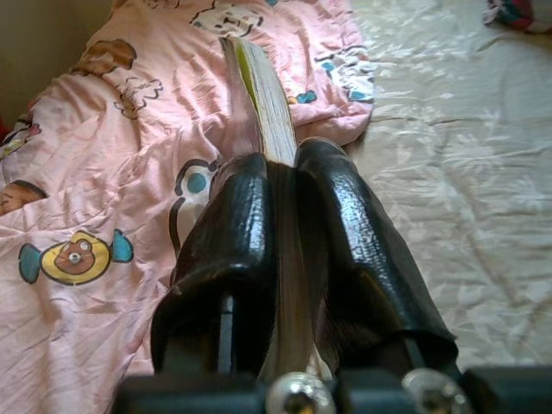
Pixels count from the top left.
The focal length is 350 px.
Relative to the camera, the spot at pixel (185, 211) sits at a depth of 42.9 cm.
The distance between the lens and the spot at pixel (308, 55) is 74.8 cm.
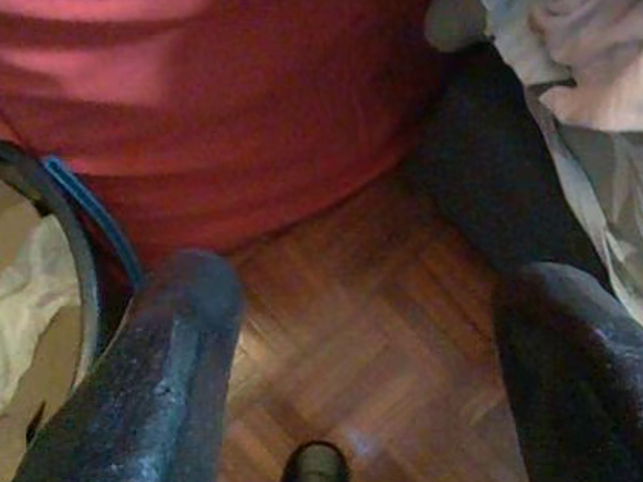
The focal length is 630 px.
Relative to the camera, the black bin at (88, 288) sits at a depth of 41.6 cm.
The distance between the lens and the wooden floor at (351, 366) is 64.5 cm.
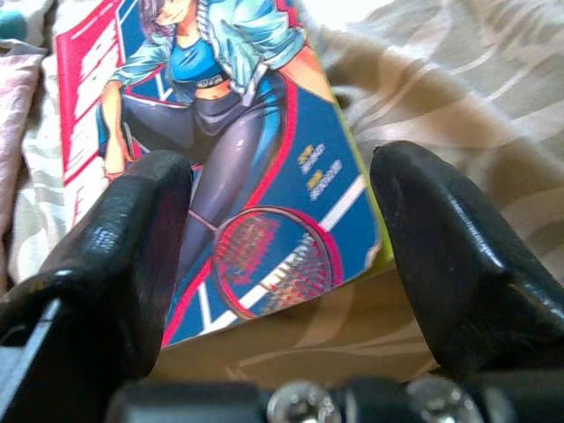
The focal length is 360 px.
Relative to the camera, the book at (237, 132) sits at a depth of 15.4 cm.
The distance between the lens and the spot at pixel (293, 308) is 12.8 cm.
